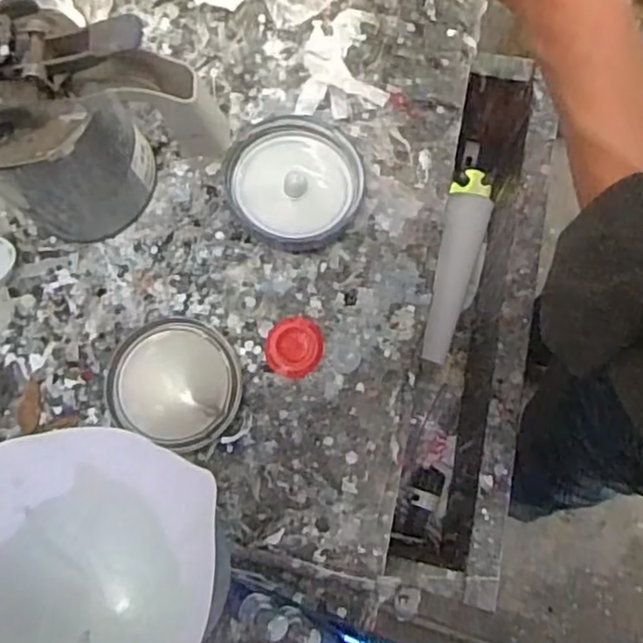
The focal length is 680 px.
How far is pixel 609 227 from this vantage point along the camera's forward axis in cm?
29.0

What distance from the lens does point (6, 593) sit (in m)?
0.26

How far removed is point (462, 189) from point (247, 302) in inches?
14.12

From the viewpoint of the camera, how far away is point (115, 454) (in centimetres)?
24.5

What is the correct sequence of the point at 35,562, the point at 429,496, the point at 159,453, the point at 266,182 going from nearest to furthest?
the point at 159,453
the point at 35,562
the point at 266,182
the point at 429,496

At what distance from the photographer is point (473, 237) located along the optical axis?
2.416 ft

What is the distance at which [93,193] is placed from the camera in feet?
1.71

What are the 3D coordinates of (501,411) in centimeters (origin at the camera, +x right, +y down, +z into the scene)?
(14.9, 7.5, 56.5)

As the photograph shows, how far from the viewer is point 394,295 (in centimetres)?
52.4

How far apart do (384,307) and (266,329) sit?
0.300 feet

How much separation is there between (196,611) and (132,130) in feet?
1.36

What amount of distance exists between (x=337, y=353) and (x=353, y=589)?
0.17 m

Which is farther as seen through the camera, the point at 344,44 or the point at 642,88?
the point at 344,44

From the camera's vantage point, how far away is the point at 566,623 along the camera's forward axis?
127.8 cm

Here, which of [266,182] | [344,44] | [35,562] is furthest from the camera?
[344,44]

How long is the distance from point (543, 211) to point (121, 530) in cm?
47.4

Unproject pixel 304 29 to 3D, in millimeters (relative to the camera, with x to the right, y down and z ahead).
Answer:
(-14, -248, 577)

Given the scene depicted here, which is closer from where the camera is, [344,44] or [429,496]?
[344,44]

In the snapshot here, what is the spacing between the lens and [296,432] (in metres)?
0.50

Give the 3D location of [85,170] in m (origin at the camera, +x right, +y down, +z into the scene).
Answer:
(-0.180, -0.115, 0.519)

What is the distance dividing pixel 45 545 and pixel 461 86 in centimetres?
47.6

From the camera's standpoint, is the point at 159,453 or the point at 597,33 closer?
the point at 159,453

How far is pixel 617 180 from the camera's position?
29.3 cm
